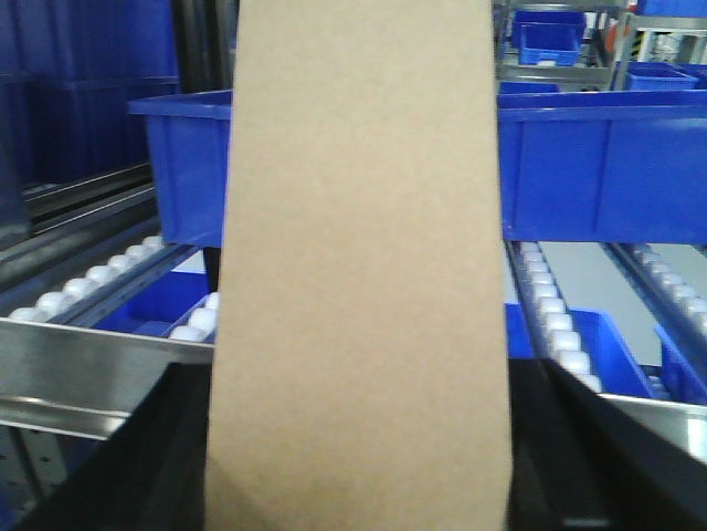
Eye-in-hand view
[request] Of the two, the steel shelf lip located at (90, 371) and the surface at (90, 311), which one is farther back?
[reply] surface at (90, 311)
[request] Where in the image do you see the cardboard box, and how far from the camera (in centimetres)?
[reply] (359, 278), 9.1 cm
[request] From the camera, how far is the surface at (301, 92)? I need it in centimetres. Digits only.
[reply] 9.7
